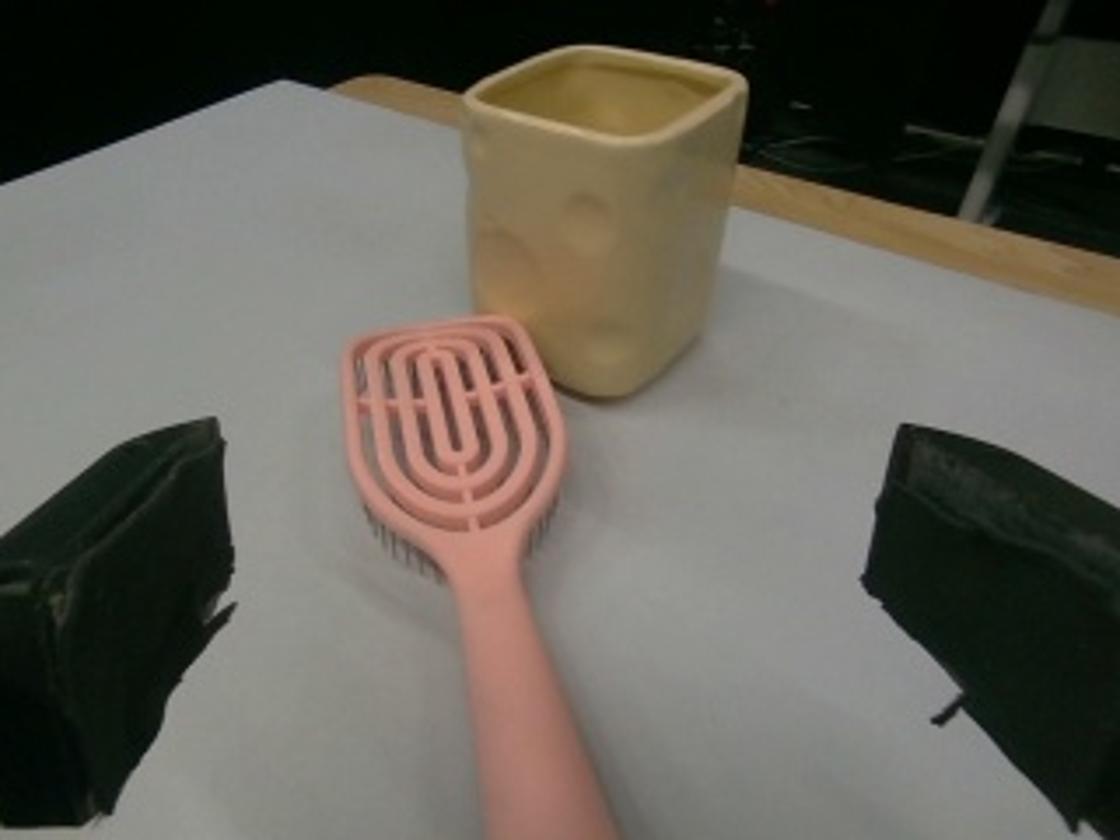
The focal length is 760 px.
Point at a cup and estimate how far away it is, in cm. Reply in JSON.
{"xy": [547, 134], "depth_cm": 24.5}
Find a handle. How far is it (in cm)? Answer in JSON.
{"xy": [540, 789], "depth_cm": 16.7}
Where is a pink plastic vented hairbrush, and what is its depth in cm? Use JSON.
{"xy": [453, 428], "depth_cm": 26.1}
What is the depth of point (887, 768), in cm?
19.8
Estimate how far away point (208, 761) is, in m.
0.209
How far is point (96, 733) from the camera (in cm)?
6.6
